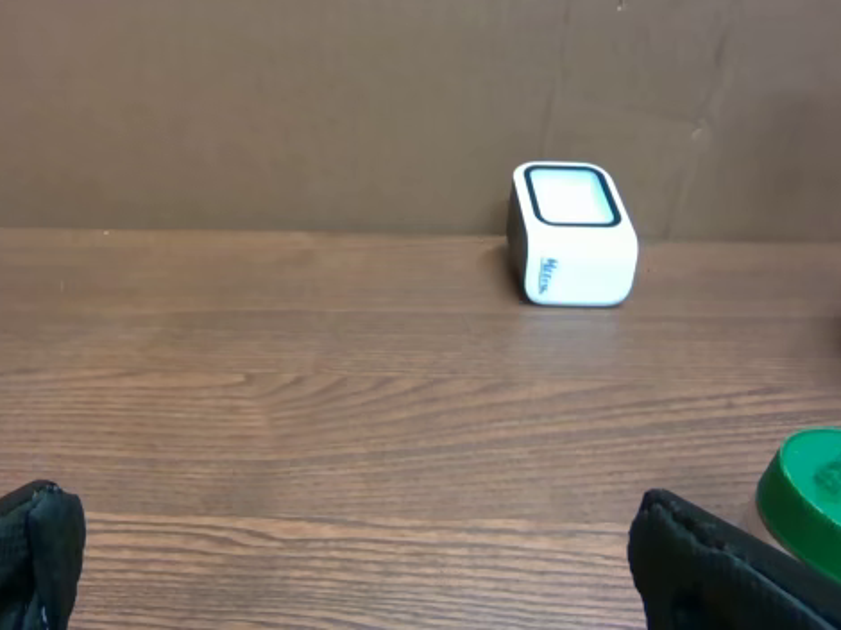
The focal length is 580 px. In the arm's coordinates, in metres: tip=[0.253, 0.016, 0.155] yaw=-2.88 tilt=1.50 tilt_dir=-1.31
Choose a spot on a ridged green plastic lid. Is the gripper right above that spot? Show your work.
Ridged green plastic lid: at (838, 489)
Going straight down, the gripper lands: below the picture
Gap right in the picture ≈ 0.183 m
Gap up in the picture ≈ 0.087 m
Picture right, in the arm's axes = (cos(yaw), sin(yaw)) = (cos(-2.88), sin(-2.88)) = (-0.966, -0.259)
Picture up, in the arm's axes = (-sin(yaw), cos(yaw)) = (0.259, -0.966)
Move = gap right × picture right + gap up × picture up = 0.183 × (-0.966, -0.259) + 0.087 × (0.259, -0.966) = (-0.154, -0.131) m
New position = tip + move = (0.253, 0.016) + (-0.154, -0.131) = (0.099, -0.115) m
Length of the move = √((-0.154)² + (-0.131)²) = 0.202 m
Lined up (within 0.02 m)? 0.202 ≥ 0.02, so no
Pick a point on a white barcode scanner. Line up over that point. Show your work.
White barcode scanner: at (571, 237)
Going straight down, the gripper lands: below the picture
Gap right in the picture ≈ 0.182 m
Gap up in the picture ≈ 0.374 m
Picture right, in the arm's axes = (cos(yaw), sin(yaw)) = (cos(-2.88), sin(-2.88)) = (-0.966, -0.259)
Picture up, in the arm's axes = (-sin(yaw), cos(yaw)) = (0.259, -0.966)
Move = gap right × picture right + gap up × picture up = 0.182 × (-0.966, -0.259) + 0.374 × (0.259, -0.966) = (-0.079, -0.408) m
New position = tip + move = (0.253, 0.016) + (-0.079, -0.408) = (0.174, -0.392) m
Length of the move = √((-0.079)² + (-0.408)²) = 0.416 m
Already lined up (within 0.02 m)? 0.416 ≥ 0.02, so no
